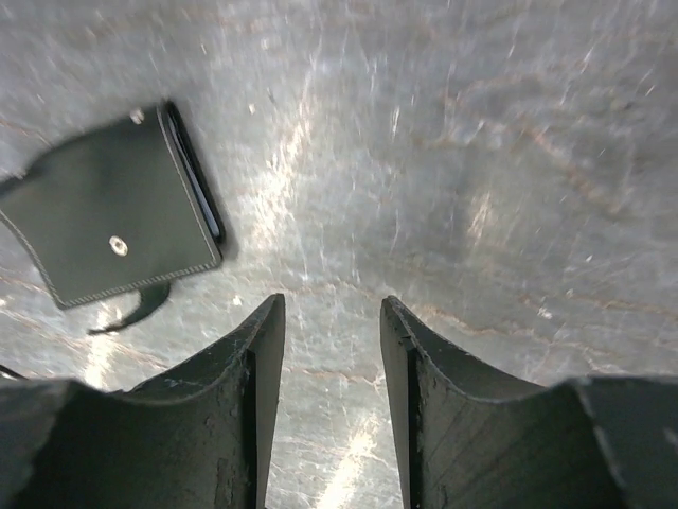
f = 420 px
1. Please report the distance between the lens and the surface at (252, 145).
Roughly 0.194 m.
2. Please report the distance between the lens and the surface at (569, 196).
Roughly 0.171 m.
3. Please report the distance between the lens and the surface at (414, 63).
Roughly 0.170 m.
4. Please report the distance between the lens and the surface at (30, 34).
Roughly 0.204 m.
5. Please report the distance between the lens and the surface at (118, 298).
Roughly 0.237 m.
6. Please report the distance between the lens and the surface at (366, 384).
Roughly 0.216 m.
